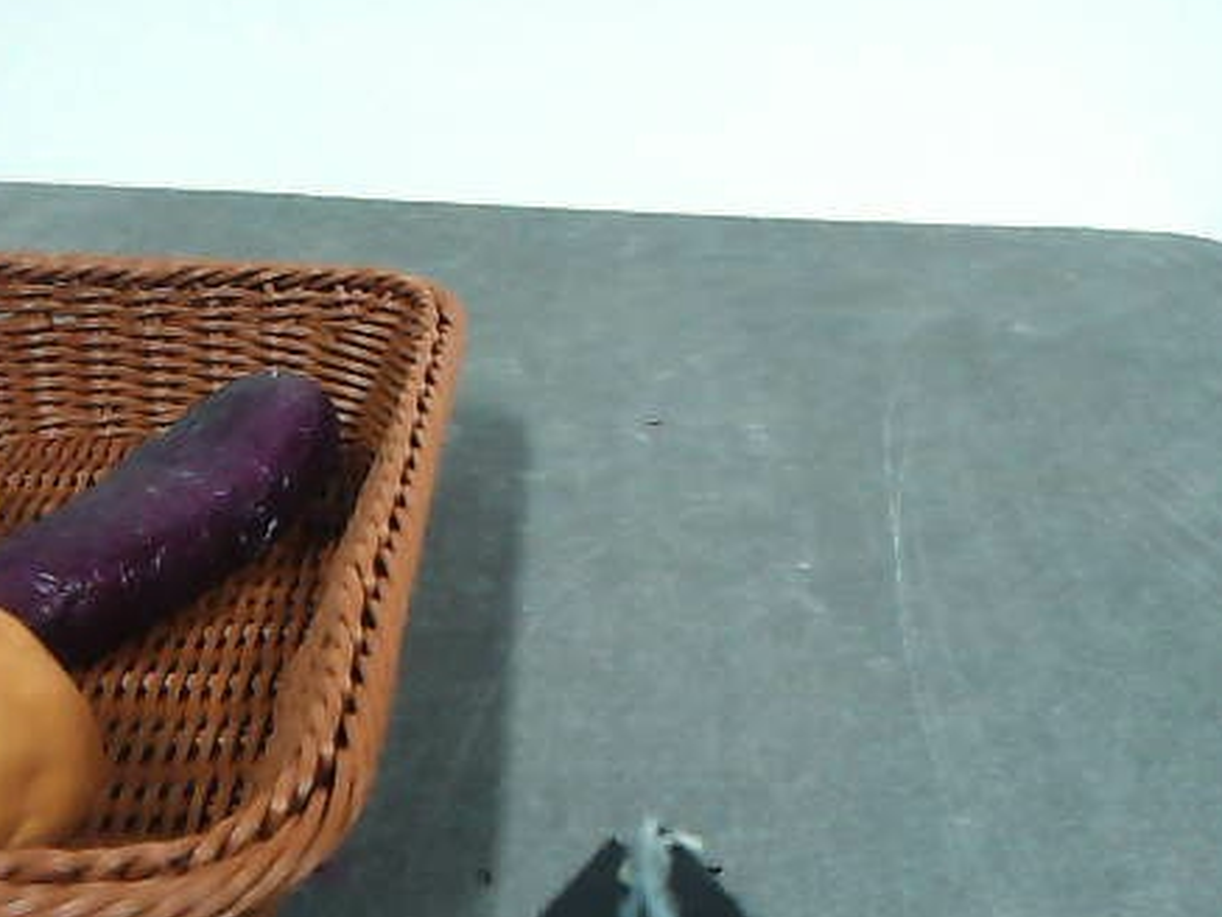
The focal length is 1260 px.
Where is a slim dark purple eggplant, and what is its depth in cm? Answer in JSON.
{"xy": [216, 487], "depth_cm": 33.5}
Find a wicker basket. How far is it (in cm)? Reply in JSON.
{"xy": [247, 711], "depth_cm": 31.8}
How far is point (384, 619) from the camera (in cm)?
26.5
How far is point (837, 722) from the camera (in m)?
0.347
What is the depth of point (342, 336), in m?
0.418
